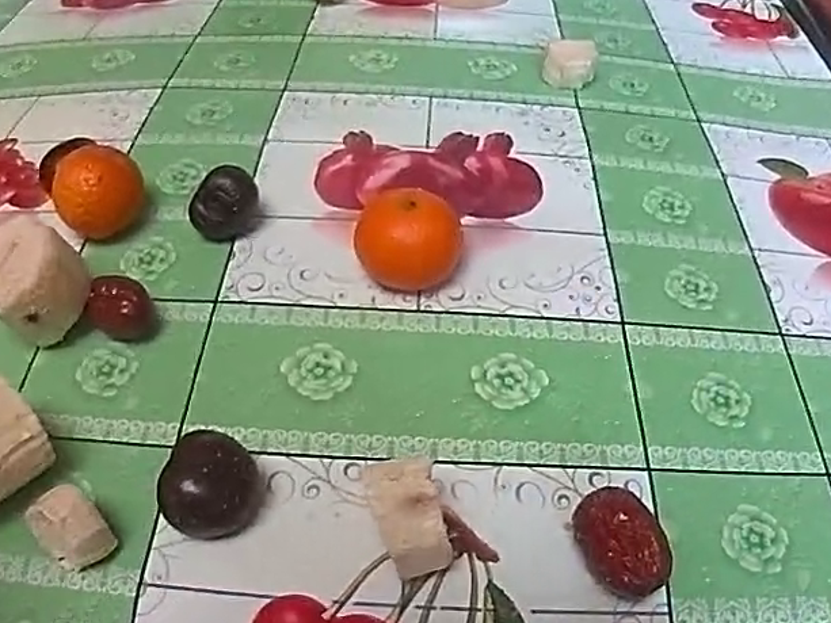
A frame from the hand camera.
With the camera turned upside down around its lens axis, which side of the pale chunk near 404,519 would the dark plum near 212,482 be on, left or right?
Right
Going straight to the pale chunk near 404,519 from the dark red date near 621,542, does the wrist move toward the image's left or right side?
Left
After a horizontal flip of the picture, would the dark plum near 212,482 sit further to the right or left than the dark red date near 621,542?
Right
